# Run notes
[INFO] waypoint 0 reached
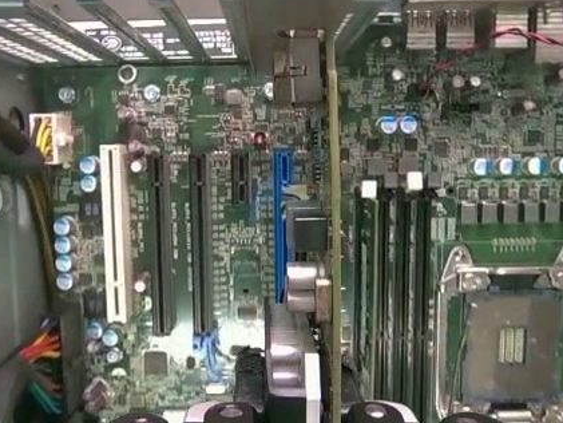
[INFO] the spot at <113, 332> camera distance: 259 mm
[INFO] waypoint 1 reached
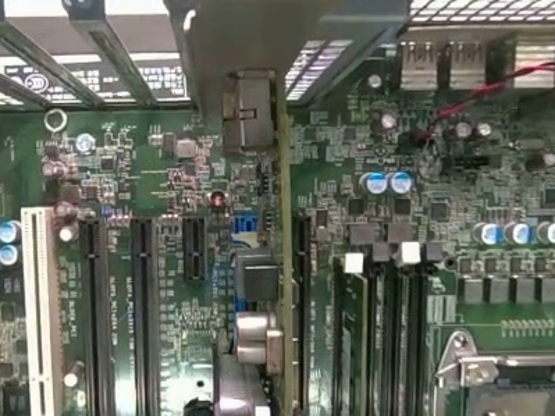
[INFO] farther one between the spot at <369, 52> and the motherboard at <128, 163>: the motherboard at <128, 163>
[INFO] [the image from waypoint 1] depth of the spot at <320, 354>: 224 mm
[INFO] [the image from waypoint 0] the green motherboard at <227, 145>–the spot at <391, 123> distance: 79 mm
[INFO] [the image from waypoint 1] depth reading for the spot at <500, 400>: 232 mm
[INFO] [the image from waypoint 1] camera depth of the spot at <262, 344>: 126 mm
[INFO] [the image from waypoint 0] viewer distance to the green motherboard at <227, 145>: 258 mm
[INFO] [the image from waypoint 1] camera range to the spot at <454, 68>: 212 mm
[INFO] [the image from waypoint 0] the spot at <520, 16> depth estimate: 226 mm
